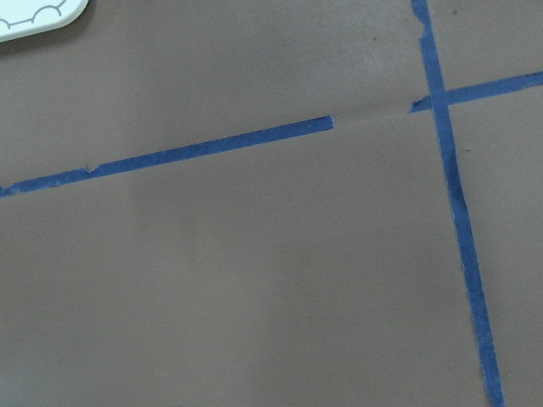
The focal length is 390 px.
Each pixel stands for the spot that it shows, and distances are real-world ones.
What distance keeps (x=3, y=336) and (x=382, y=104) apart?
34.8 centimetres

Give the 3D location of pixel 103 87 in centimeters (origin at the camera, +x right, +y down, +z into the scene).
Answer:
(-13.6, -9.2, 31.4)

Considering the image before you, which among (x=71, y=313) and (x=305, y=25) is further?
(x=71, y=313)

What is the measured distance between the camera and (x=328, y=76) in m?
0.281

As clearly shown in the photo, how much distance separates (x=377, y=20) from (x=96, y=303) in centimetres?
29.8

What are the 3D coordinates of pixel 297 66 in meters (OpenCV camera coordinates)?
(0.018, -0.099, 0.286)

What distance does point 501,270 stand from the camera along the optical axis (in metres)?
0.254

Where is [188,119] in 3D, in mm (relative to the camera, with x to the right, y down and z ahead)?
(-64, -63, 299)

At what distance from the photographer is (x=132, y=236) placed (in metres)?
0.303

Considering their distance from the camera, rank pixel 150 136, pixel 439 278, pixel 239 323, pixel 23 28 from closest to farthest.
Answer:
pixel 439 278 → pixel 239 323 → pixel 150 136 → pixel 23 28

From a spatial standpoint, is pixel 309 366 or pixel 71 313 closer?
pixel 309 366

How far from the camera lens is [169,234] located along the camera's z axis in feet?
0.975

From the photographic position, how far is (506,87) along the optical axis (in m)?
0.259

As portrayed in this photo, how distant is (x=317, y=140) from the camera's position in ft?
0.920

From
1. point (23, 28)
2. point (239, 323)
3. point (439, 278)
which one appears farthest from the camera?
point (23, 28)

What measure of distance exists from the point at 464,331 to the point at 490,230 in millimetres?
69

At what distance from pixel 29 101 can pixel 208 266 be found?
0.680 feet

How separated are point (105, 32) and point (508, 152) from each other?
31.4 cm

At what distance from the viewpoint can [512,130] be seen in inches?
10.13

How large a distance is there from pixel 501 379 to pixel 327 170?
6.90 inches

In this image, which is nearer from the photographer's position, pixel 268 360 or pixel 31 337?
pixel 268 360

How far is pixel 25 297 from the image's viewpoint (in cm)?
31.7

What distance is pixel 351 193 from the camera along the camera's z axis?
0.274 meters
